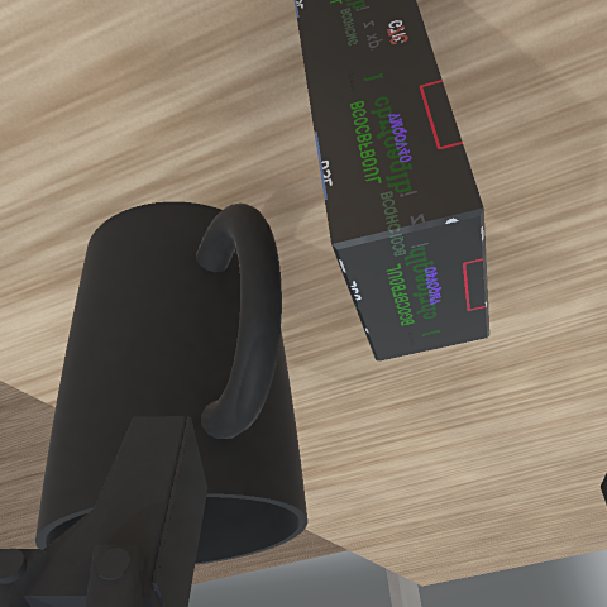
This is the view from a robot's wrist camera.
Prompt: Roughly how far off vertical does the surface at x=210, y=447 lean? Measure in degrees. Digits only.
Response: 1

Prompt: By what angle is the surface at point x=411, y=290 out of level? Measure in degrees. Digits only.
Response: 0

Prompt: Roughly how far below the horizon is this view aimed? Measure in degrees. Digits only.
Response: 33

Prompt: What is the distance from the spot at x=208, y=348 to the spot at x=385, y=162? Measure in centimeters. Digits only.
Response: 8

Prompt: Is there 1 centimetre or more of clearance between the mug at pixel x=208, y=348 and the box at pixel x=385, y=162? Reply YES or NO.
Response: YES

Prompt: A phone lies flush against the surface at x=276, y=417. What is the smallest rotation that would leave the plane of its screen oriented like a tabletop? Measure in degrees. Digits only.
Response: 88

